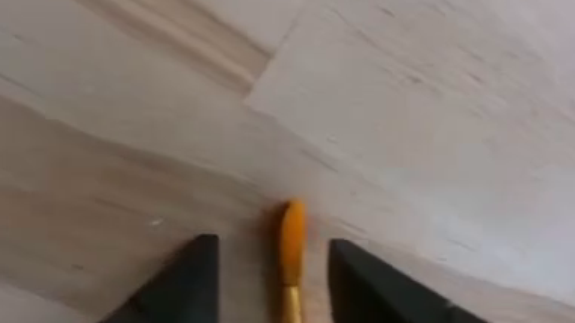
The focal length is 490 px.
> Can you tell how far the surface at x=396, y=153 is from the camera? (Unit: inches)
Approximately 4.9 inches
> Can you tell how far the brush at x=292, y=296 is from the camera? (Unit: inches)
Approximately 4.7 inches
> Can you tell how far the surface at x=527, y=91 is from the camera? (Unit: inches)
Approximately 5.2 inches
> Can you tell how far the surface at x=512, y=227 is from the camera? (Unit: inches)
Approximately 6.1 inches
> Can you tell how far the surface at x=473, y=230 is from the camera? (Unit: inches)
Approximately 5.9 inches
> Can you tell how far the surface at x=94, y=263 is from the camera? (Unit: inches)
Approximately 4.1 inches
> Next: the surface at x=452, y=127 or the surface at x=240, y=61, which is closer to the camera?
The surface at x=240, y=61
